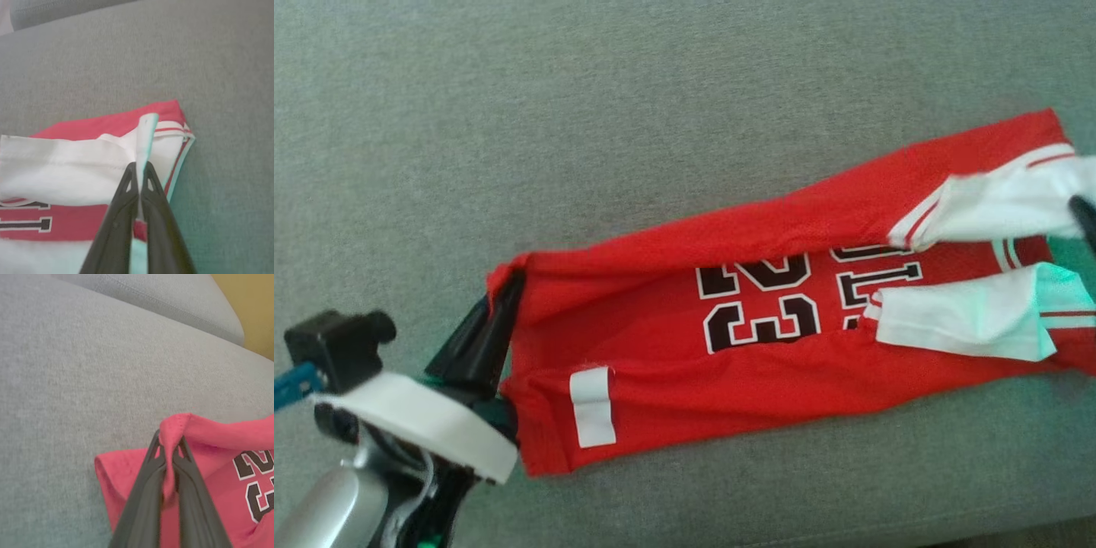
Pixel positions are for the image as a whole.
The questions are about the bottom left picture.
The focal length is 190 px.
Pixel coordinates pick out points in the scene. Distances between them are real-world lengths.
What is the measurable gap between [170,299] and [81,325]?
1.184 ft

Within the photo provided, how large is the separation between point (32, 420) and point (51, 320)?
0.378ft

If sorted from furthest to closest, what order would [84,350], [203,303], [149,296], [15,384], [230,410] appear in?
[203,303] → [149,296] → [230,410] → [84,350] → [15,384]

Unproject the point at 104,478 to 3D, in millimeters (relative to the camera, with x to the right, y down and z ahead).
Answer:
(-22, 46, 131)

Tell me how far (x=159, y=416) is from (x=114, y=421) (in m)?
0.046

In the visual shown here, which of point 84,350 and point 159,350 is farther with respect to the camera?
point 159,350

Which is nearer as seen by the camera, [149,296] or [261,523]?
[261,523]

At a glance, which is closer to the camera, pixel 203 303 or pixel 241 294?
pixel 203 303

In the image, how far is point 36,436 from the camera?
0.450ft

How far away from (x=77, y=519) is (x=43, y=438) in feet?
0.192

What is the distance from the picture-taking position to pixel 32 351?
17.4 centimetres

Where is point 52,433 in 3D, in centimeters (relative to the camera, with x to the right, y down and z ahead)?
(-5.9, 1.6, 14.2)

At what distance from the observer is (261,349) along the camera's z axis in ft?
2.134

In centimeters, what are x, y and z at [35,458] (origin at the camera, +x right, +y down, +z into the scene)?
(-6.5, 3.1, 13.0)

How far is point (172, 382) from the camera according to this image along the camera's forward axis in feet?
0.727

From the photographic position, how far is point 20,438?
0.133m

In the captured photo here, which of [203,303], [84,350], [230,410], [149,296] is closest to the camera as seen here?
[84,350]

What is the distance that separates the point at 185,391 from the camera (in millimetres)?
222

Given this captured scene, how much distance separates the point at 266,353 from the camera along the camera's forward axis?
647 millimetres

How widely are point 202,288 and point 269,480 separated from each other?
0.616m

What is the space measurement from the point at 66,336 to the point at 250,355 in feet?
1.318

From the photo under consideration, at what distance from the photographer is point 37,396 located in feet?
0.501

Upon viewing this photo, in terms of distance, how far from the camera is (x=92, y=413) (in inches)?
6.35
